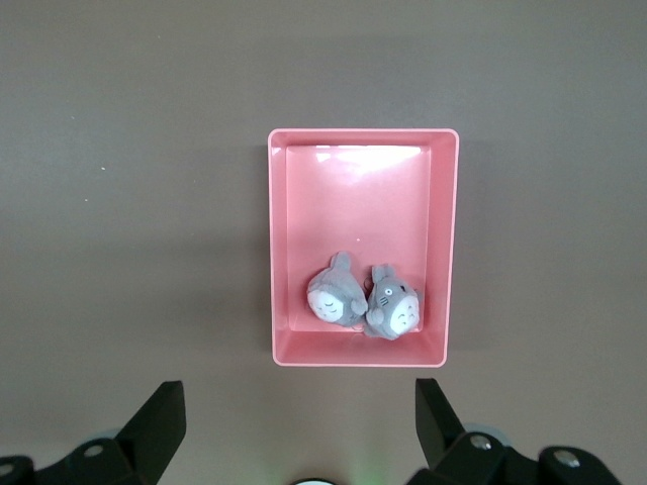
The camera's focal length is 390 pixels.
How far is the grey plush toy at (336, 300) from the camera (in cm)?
56.3
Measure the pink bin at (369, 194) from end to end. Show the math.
Actual span ~ 32.4 cm
Edge pixels: (363, 129), (363, 366)
Span in pixels = 366 - 129 = 237 px
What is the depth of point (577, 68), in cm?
56.3
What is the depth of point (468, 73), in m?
0.568
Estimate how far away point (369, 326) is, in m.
0.574
